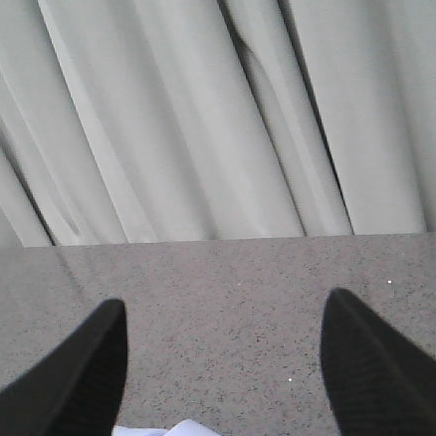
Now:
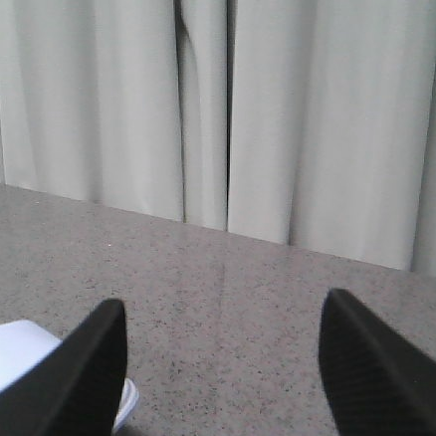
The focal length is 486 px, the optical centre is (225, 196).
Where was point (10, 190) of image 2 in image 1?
[135, 248]
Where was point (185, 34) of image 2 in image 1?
[246, 50]
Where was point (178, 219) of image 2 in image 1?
[299, 234]
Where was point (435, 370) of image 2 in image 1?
on the gripper
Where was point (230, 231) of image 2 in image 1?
[357, 233]
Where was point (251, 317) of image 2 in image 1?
[413, 335]
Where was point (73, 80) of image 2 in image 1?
[156, 130]
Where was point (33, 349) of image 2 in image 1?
out of view
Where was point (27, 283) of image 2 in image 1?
[175, 348]
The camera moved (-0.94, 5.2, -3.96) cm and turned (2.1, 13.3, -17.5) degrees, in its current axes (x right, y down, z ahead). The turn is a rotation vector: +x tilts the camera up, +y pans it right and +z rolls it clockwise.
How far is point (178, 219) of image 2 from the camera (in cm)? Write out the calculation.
In image 1: (299, 234)
Lens distortion: small
Without the rotation = (299, 234) rotated by (-2.1, -13.3, 17.5) degrees = (170, 255)
Shift in y = 255 - 219 = 36 px
Pixels from centre = 255 - 196 = 59 px
Depth = (focal length × move down - pixels from centre × move ahead) / shift = (486 × 5.2 - 59 × (-3.96)) / 36 = (2527.2 - (-233.64)) / 36 = 2760.84 / 36 = 76.7 cm
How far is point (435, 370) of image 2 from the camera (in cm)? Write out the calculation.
In image 1: it moves with the camera, so can't triangulate
Depth by eye ≈ 7.9 cm
